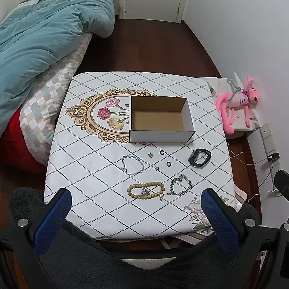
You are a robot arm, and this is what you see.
Query: From where the camera stands, is the diamond-patterned cloth at column 93, row 163 or the spot at pixel column 159, row 94 closer? Answer in a sentence.
Result: Of the diamond-patterned cloth at column 93, row 163 and the spot at pixel column 159, row 94, nearest the camera position is the diamond-patterned cloth at column 93, row 163.
Query: I need to know which is nearer the camera, the spot at pixel column 5, row 122 or the spot at pixel column 65, row 53. Answer in a sentence.
Result: Looking at the spot at pixel column 5, row 122 and the spot at pixel column 65, row 53, what sits nearer the lens is the spot at pixel column 5, row 122.
Query: distance the diamond-patterned cloth at column 93, row 163 and the spot at pixel column 145, row 146
Answer in a sentence.
Result: In the real scene, the diamond-patterned cloth at column 93, row 163 and the spot at pixel column 145, row 146 are separated by 15.9 cm, point to point.
Query: Judging by depth only, is the spot at pixel column 145, row 146 nearer to the viewer than the spot at pixel column 118, row 194? Reply YES or NO.
Result: NO.
